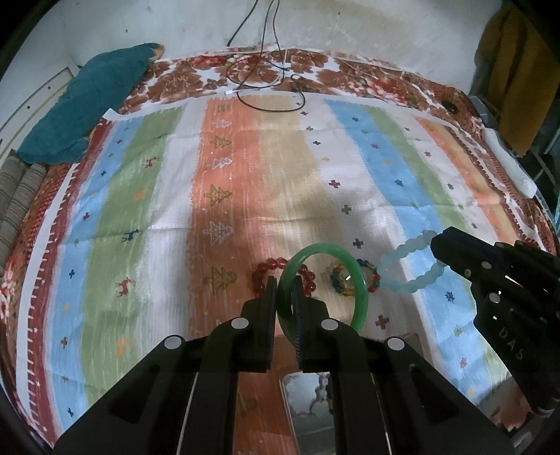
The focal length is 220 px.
**Question:** Give an estimate of the distance between the spot at pixel [246, 154] and the spot at pixel [400, 188]. (Unit: cm)
**Answer:** 29.4

**Question:** What's the z-distance of the spot at pixel [377, 96] from the camera? (Unit: cm)
**Answer:** 60.8

**Question:** For this image, determine the depth of the spot at pixel [158, 303]. (Unit: cm)
**Answer:** 21.8

**Question:** I want to know how far the spot at pixel [246, 154] is from the camera. (Unit: cm)
**Answer:** 36.5

**Question:** Camera distance of the spot at pixel [443, 129]? (Unit: cm)
**Answer:** 58.1

**Question:** From this vantage point, how far off is the spot at pixel [176, 279]? (Unit: cm)
**Answer:** 23.7

**Question:** Please give distance of the spot at pixel [158, 303] from the spot at pixel [176, 279]. (Unit: cm)
**Answer:** 3.9

**Question:** Let me know the depth of the spot at pixel [339, 292]. (Unit: cm)
**Answer:** 25.5

